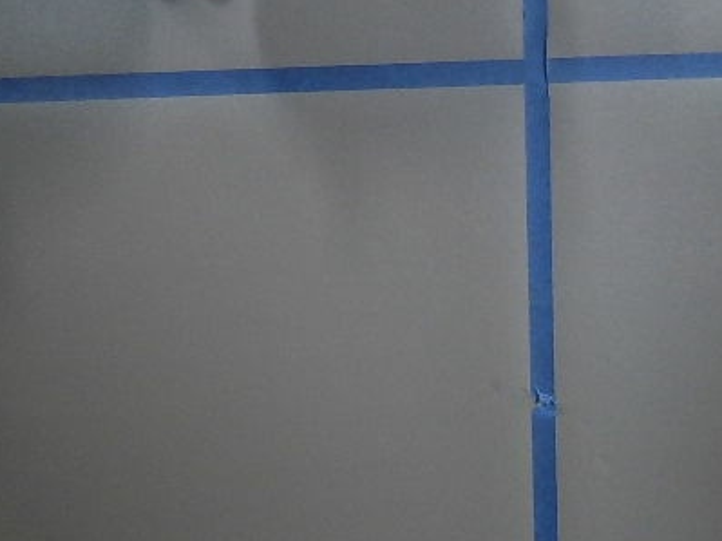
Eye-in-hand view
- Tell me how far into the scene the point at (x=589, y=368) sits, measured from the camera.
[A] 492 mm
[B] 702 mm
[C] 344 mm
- C
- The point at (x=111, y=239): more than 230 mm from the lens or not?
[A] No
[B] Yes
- B
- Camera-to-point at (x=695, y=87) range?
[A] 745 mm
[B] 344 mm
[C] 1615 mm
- B
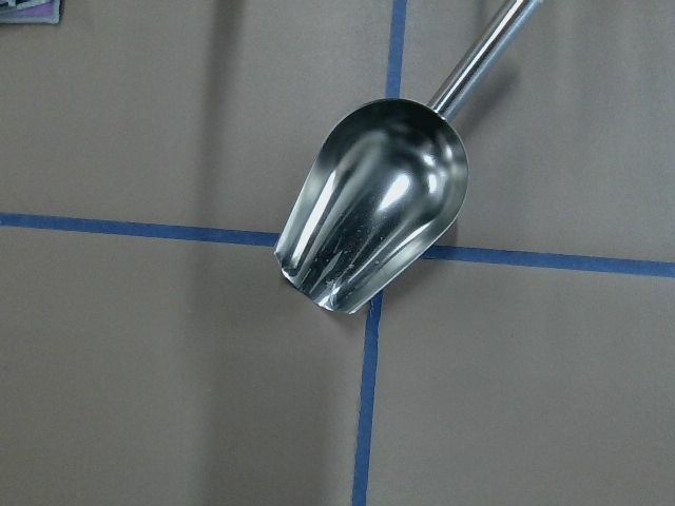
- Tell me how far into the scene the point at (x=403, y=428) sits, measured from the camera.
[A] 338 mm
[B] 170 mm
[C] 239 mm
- A
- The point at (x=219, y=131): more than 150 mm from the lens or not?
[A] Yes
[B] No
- A
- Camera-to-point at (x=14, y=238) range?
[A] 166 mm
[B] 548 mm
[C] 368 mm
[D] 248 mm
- C
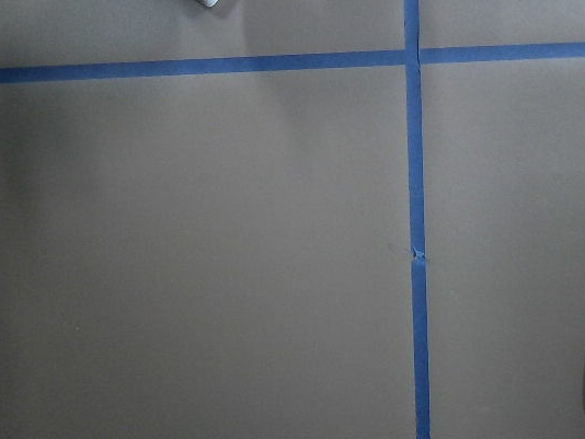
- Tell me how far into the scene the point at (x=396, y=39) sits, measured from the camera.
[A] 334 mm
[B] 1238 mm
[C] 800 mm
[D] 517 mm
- A
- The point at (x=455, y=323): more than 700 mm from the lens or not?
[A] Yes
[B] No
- B
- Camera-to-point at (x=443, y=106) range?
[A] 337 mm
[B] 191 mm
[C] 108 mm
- A
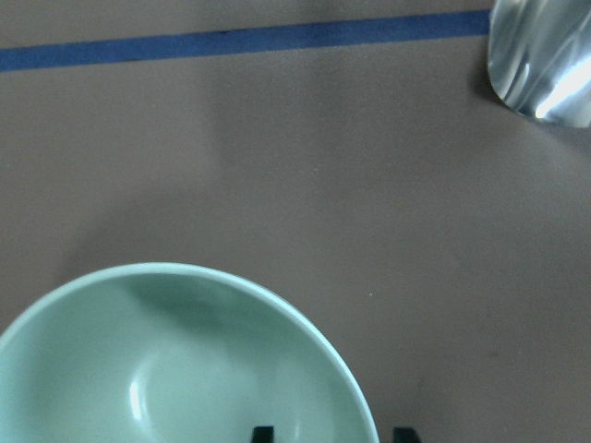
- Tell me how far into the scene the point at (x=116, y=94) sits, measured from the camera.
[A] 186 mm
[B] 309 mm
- A
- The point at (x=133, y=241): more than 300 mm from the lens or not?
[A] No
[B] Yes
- A
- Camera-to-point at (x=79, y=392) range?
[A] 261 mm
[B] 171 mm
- B
